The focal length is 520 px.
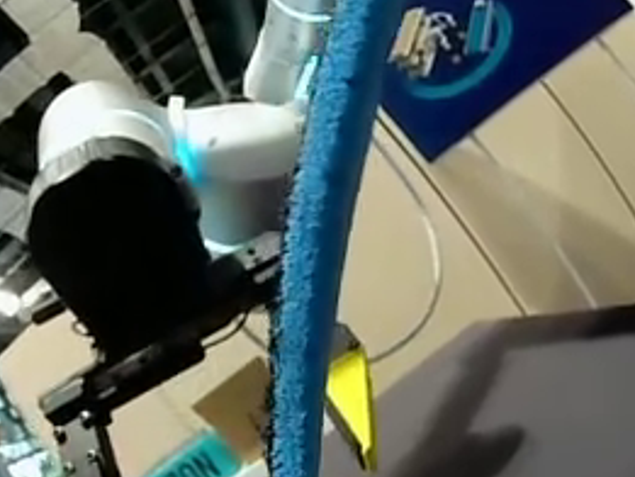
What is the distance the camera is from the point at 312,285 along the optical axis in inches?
2.57

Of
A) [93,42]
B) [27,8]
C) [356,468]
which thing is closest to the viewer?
[356,468]

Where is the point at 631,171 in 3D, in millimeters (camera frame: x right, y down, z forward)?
(1506, -407, 2168)

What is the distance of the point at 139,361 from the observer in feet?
0.702

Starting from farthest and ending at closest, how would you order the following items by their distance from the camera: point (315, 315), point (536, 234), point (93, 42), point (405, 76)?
1. point (93, 42)
2. point (536, 234)
3. point (405, 76)
4. point (315, 315)

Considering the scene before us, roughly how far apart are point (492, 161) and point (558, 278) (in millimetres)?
596

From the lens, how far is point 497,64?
1754mm

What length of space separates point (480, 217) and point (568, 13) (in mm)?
974

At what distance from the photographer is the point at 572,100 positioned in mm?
2204

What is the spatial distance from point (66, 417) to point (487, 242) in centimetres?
215.4

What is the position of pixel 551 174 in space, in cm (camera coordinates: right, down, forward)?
(105.5, -33.8, 218.4)

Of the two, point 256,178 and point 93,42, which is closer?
point 256,178

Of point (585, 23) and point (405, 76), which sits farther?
point (405, 76)

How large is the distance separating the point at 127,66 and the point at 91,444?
8071 millimetres

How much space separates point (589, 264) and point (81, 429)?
7.827 ft

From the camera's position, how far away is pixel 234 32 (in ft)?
25.217

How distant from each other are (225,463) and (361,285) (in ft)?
3.246

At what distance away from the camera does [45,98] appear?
668.4cm

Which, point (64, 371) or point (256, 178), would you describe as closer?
point (256, 178)

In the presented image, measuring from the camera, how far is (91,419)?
19.3 centimetres

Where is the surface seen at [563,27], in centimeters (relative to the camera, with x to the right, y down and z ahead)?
(87.5, -81.5, 162.3)

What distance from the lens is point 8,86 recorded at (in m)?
5.781

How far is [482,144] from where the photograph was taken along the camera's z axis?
2.198 m
